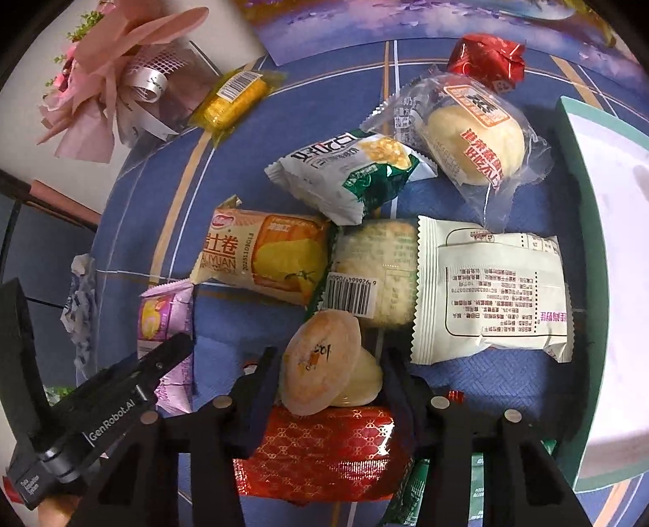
Say whether the round jelly cup @ (319,367) sits closer to the lens than the cream Daliyuan roll @ (261,259) does. Answer in JSON.
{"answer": true}

Depth to the point at (145,373), please. Use millimetres. A rough figure will do. Answer in JSON.
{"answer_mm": 108}

Looking at this photo, what's the depth of the red patterned packet @ (324,450), in millimetres? A rough figure will do. Answer in JSON.
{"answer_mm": 90}

Depth of the point at (338,379) from the viewer, in millimetres? A rough figure will do. Answer in JSON.
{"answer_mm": 85}

Which one is farther, camera-wise: the point at (134,141) or the point at (458,343)? Answer in JSON.
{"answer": "point at (134,141)"}

Camera-wise, the point at (442,255) or the point at (361,92), which is closer? Answer in JSON.
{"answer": "point at (442,255)"}

Let me know the depth of the point at (422,341). Use millimetres. A rough figure will do. Answer in JSON.
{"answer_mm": 96}

